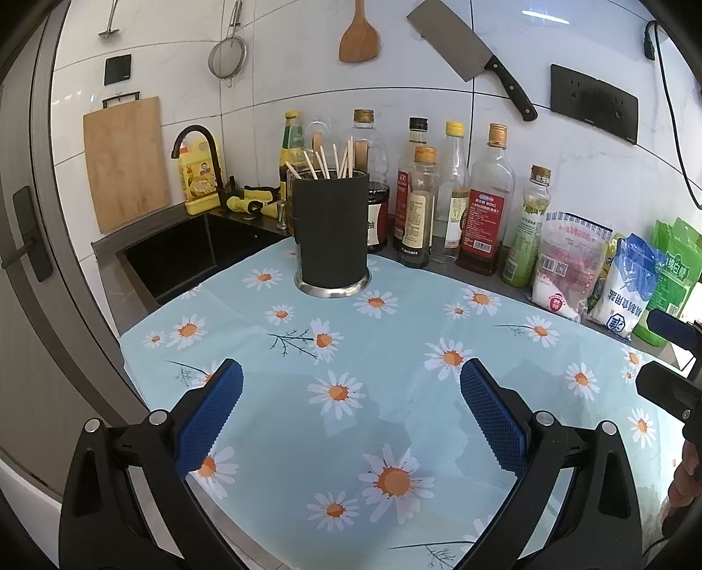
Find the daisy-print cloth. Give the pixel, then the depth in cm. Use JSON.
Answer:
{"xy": [386, 350], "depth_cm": 29.5}

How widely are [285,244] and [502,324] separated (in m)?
0.414

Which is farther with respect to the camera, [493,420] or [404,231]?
[404,231]

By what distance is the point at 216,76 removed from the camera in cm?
62.2

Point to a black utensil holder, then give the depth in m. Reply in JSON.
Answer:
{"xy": [329, 228], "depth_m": 0.333}

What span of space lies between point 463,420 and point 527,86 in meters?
0.492

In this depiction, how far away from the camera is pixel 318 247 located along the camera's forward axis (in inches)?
13.74

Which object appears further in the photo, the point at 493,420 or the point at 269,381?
the point at 269,381

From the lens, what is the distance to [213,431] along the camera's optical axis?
77mm

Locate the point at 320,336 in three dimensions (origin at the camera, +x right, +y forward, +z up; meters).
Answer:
(-0.036, 0.316, -0.060)

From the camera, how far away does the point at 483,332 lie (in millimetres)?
317

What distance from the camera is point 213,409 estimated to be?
0.080 m

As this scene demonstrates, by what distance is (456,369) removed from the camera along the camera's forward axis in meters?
0.269

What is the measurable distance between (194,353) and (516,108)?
59.0 centimetres

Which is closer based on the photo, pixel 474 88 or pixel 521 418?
pixel 521 418

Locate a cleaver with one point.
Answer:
(474,57)

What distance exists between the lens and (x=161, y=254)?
0.659m

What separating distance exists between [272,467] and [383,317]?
22.4 cm

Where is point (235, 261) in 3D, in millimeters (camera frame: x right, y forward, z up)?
(-337, 743, 71)

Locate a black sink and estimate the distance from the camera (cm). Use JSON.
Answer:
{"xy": [184, 259], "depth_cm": 72.9}

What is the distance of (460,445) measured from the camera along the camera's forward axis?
195 millimetres
